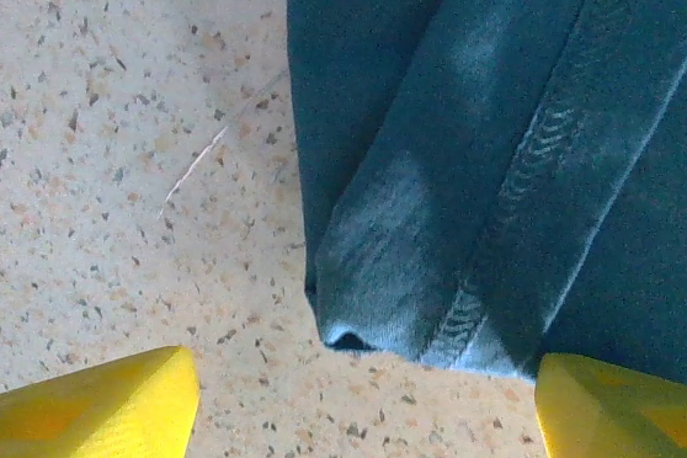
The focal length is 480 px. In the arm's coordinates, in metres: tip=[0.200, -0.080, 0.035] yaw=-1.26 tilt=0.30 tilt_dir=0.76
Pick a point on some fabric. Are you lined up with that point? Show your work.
Fabric: pixel (523, 79)
Going straight down, the gripper lands at: (369, 357)
Offset right in the picture ≈ 0.029 m
Offset up in the picture ≈ 0.057 m
Picture right, in the arm's axes = (cos(yaw), sin(yaw)) = (cos(-1.26), sin(-1.26)) = (0.306, -0.952)
Picture up, in the arm's axes = (-sin(yaw), cos(yaw)) = (0.952, 0.306)
Move = offset right × picture right + offset up × picture up = 0.029 × (0.306, -0.952) + 0.057 × (0.952, 0.306) = (0.063, -0.010) m
Goal = tip + move = (0.200, -0.080) + (0.063, -0.010) = (0.263, -0.090) m
Distance to move = √(0.063² + (-0.010)²) = 0.064 m
Lined up (within 0.02 m)? 0.064 ≥ 0.02, so no
